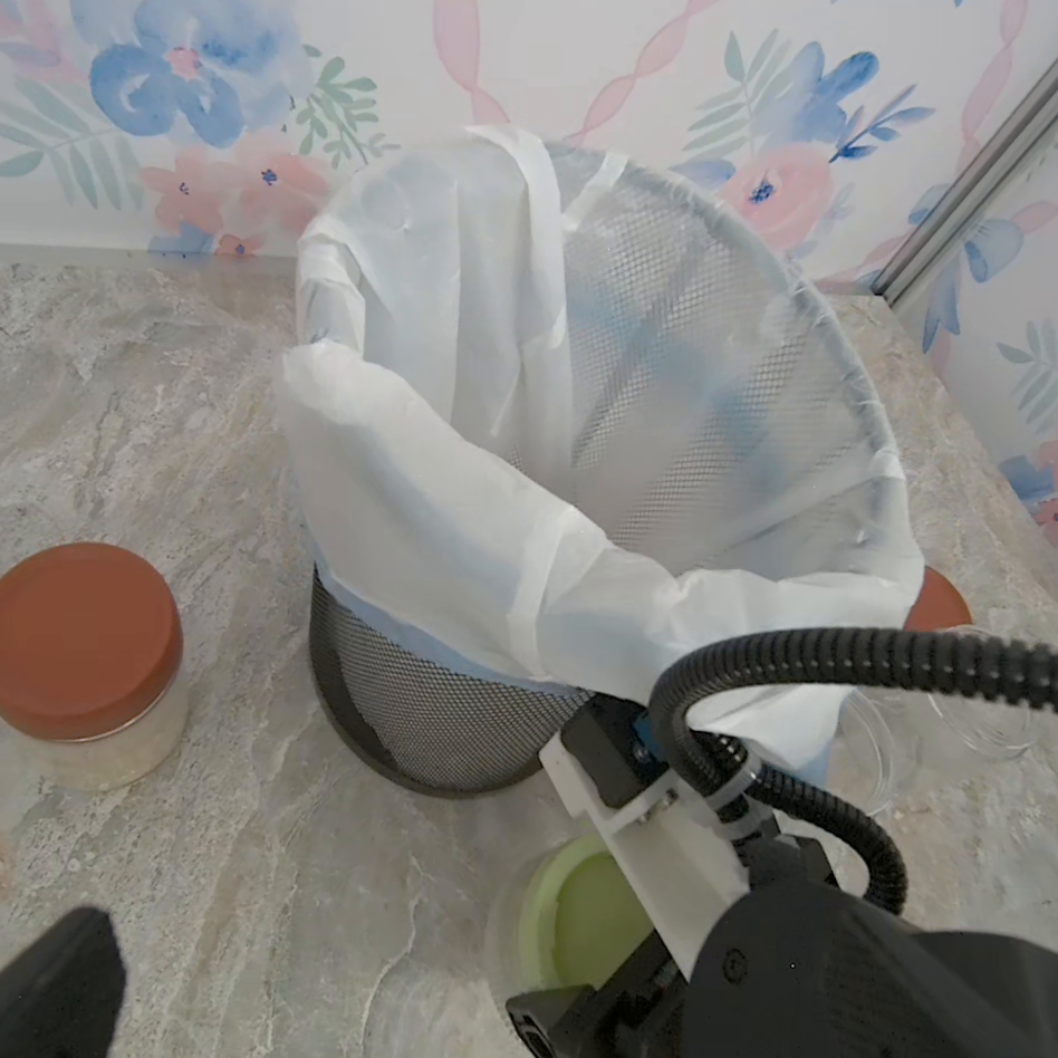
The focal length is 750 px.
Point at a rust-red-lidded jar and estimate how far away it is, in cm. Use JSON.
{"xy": [77, 647], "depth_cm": 32.5}
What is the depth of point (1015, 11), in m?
0.672
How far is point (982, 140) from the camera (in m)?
0.788
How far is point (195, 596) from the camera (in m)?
0.468
